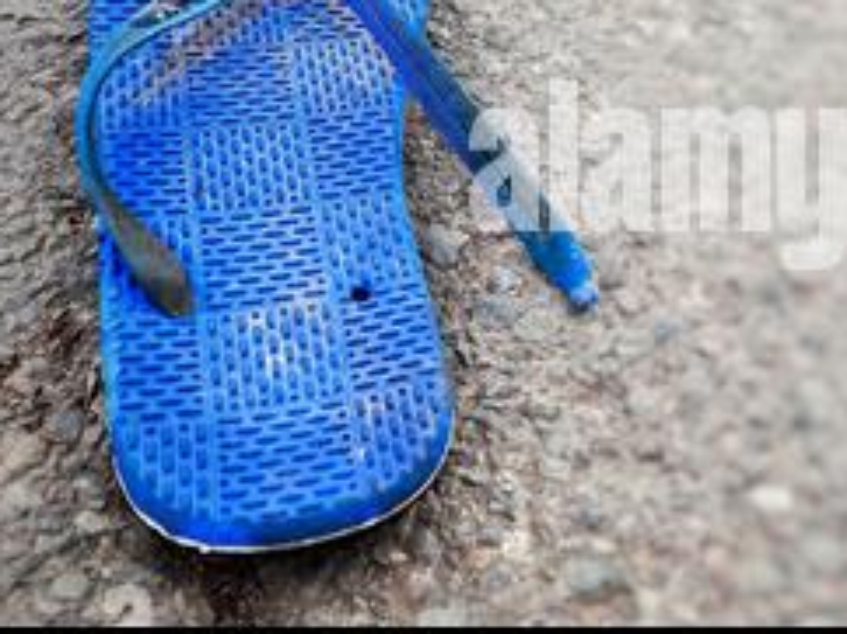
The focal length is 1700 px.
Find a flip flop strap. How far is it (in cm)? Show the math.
Location: (390, 40)
Endpoints: (110, 40), (579, 243)
Size in the image = √((579 − 110)² + (243 − 40)²) = 511 px
Real size ≈ 17.3 cm
Distance = focal length × real size / size in the image = 1700 × 17.3 / 511 = 57.6 cm
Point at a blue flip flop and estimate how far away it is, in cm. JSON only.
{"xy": [274, 190], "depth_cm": 56.0}
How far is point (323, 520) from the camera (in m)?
0.494
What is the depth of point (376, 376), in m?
0.523
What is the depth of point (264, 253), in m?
0.545
